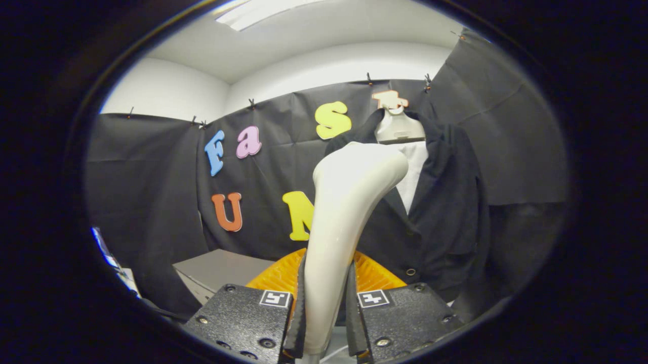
Q: Depth estimate for point (342,87), please.
A: 795 mm
B: 1195 mm
C: 529 mm
D: 352 mm
A: A: 795 mm
Q: How far into the scene is the steamer at (344,217), counting from the camera?
A: 197 mm
B: 69 mm
C: 116 mm
A: C: 116 mm
Q: Which one is more in the foreground, point (398,267) or point (275,82)?
A: point (398,267)
B: point (275,82)
A: A: point (398,267)
Q: At what distance from the camera does point (249,115) appear?
A: 560 mm
B: 937 mm
C: 335 mm
A: B: 937 mm
Q: Where along the depth axis is point (444,267), counting from the camera?
A: 768 mm
B: 269 mm
C: 1297 mm
D: 455 mm
A: B: 269 mm
Q: How far is point (386,238) from me, looking through this camera?
A: 1649 mm
B: 573 mm
C: 972 mm
D: 338 mm
A: D: 338 mm
Q: the depth at point (218,128)?
A: 990 mm
B: 2612 mm
C: 1608 mm
A: A: 990 mm
Q: how far between point (275,82) and the steamer at (344,217)
A: 963 mm
B: 1565 mm
A: B: 1565 mm
